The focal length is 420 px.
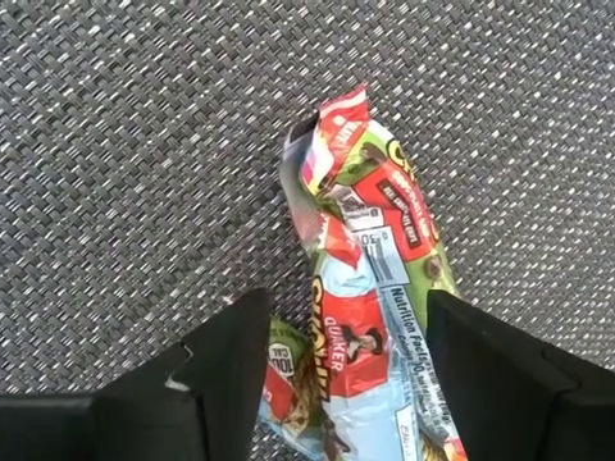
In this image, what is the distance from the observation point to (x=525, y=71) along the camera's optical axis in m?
0.14

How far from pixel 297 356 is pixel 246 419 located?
0.161 feet

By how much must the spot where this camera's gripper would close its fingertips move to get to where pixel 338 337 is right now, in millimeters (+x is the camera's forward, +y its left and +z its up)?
(-3, 3, -7)

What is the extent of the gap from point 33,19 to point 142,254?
0.07 m

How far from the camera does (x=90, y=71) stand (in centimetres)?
10.7

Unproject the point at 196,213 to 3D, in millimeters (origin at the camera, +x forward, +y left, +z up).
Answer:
(123, 33, 5)

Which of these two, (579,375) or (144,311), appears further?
(144,311)

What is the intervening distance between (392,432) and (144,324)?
0.261ft

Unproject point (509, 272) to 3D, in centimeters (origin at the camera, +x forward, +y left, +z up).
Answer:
(16.2, -8.0, -1.6)

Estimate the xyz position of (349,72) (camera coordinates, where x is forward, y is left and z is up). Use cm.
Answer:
(12.6, -1.3, 4.8)

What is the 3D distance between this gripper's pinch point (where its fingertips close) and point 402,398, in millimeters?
31

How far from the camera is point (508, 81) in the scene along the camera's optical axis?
142 mm

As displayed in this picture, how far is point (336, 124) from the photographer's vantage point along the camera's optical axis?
0.11 metres

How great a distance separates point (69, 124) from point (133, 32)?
0.03m

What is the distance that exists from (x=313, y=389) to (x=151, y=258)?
0.06 m

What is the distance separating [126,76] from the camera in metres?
0.11

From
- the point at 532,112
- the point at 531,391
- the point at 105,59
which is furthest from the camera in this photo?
the point at 532,112

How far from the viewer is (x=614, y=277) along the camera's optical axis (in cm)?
18.0

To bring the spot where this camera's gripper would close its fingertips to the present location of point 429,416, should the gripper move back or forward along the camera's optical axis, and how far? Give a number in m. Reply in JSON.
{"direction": "forward", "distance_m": 0.034}

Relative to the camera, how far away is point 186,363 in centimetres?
6.6

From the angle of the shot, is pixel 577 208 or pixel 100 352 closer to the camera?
pixel 100 352

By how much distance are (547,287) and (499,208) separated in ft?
0.15

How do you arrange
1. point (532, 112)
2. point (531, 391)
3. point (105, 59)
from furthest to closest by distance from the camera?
point (532, 112), point (105, 59), point (531, 391)

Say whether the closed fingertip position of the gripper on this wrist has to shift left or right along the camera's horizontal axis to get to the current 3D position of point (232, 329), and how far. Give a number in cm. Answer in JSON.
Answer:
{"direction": "left", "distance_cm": 2.5}

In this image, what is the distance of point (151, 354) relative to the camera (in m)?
0.13

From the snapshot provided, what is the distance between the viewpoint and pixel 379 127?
0.12 m
